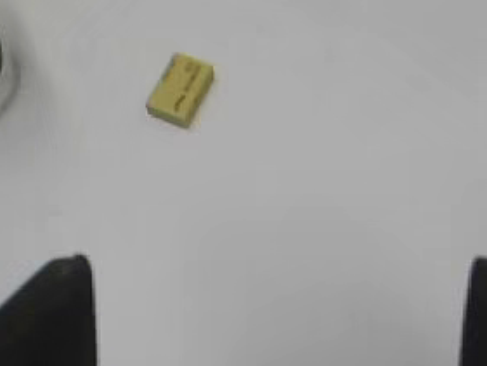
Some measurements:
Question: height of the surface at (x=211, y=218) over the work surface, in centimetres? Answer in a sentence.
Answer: Measured up from the work surface, the surface at (x=211, y=218) is at 0 cm.

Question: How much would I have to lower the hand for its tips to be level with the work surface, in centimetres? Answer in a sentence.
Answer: To bring its tips level with the work surface, the hand must descend 24 cm.

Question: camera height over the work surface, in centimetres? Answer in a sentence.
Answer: The camera is 36 cm above the work surface.

